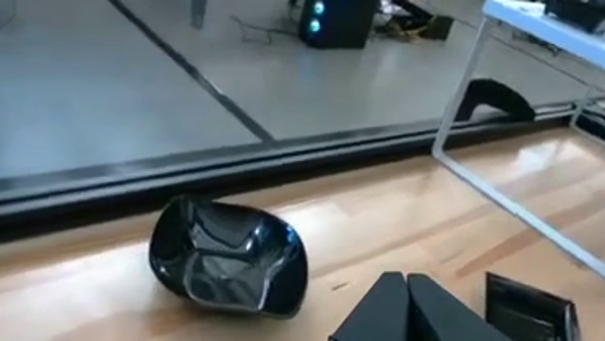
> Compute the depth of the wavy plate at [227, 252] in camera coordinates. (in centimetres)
30.2cm
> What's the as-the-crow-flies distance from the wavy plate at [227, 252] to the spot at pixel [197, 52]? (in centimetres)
291.6cm
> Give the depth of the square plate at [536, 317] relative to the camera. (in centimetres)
31.8cm
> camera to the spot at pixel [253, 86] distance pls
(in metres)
2.845m
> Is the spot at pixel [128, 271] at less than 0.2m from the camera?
No
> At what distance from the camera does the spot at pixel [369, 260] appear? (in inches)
13.7in
